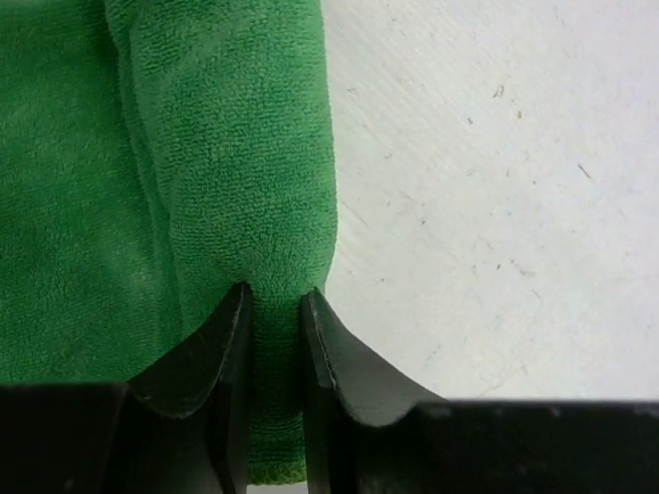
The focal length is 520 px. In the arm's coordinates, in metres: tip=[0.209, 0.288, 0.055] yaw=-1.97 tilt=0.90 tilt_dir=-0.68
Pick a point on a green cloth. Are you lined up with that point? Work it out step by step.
Green cloth: at (83, 152)
Where the gripper would land, going straight down: (276, 299)
Gap right in the picture: about -0.052 m
Gap up in the picture: about 0.044 m
Picture right, in the arm's axes = (cos(yaw), sin(yaw)) = (cos(-1.97), sin(-1.97)) = (-0.389, -0.921)
Picture up, in the arm's axes = (-sin(yaw), cos(yaw)) = (0.921, -0.389)
Move = gap right * picture right + gap up * picture up = -0.052 * (-0.389, -0.921) + 0.044 * (0.921, -0.389) = (0.061, 0.031) m
New position = tip + move = (0.209, 0.288) + (0.061, 0.031) = (0.270, 0.319) m
Distance to move = sqrt(0.061^2 + 0.031^2) = 0.068 m
Lined up (within 0.02 m)? 0.068 >= 0.02, so no
